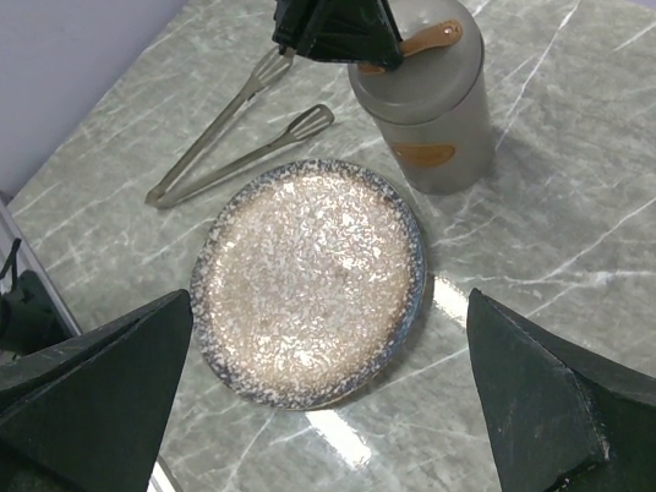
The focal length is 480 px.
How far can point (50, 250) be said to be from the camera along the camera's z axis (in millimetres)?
712

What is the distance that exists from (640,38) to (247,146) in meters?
0.46

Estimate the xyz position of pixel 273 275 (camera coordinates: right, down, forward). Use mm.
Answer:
(-60, 33, 540)

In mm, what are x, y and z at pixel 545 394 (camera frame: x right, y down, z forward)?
(41, 28, 89)

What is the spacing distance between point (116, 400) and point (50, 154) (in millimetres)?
853

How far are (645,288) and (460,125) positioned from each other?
8.43 inches

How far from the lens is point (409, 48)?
1.184 feet

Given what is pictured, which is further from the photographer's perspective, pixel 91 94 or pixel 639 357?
pixel 91 94

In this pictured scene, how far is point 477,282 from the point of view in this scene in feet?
1.52

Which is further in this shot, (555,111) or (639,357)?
(555,111)

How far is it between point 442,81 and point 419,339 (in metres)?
0.24

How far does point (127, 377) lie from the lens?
0.355ft

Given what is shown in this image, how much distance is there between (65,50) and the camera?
743mm

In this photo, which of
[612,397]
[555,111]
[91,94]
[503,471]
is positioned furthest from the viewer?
[91,94]

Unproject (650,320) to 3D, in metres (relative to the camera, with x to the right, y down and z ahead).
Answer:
(0.273, 0.063, 0.396)

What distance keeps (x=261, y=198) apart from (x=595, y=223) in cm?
35.8

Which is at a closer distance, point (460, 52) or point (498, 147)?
point (460, 52)

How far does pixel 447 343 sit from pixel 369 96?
0.780 feet

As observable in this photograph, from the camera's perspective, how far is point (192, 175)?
0.65m

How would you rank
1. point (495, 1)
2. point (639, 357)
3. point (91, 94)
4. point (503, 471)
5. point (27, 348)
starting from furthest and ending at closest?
point (91, 94) > point (27, 348) > point (495, 1) > point (639, 357) > point (503, 471)

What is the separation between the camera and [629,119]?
457mm

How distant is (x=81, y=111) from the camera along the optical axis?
81.3cm

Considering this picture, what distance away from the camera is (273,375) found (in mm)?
499
